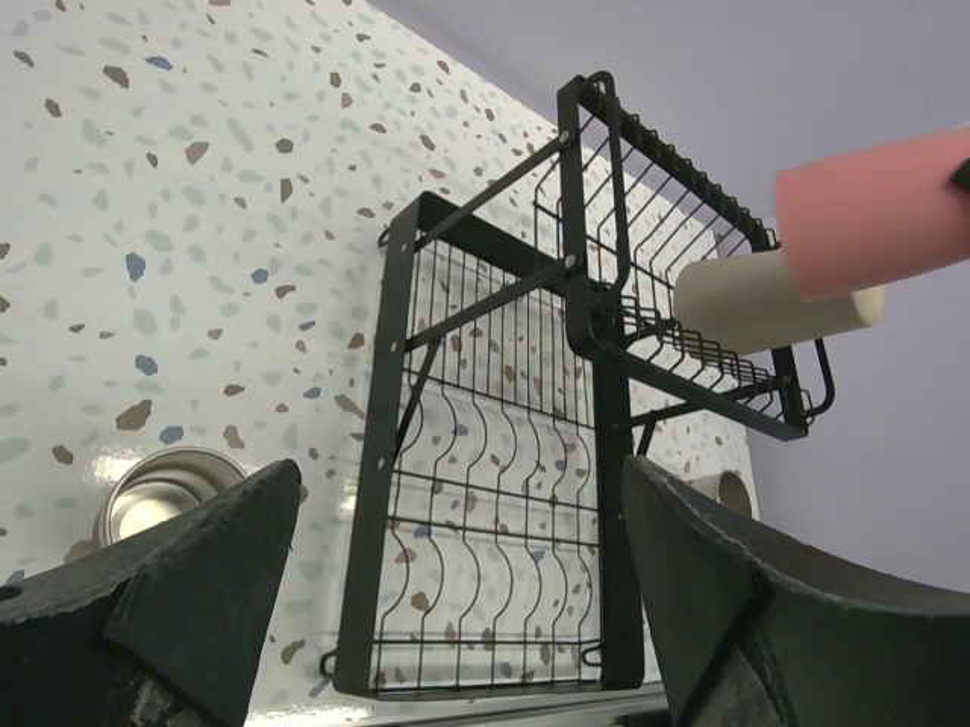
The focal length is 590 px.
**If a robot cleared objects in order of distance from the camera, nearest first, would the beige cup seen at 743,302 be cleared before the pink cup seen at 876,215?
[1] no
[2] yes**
[1]

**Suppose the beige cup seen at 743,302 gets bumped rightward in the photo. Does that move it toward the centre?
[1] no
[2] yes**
[1]

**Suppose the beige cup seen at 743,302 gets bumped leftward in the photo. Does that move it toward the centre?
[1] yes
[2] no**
[1]

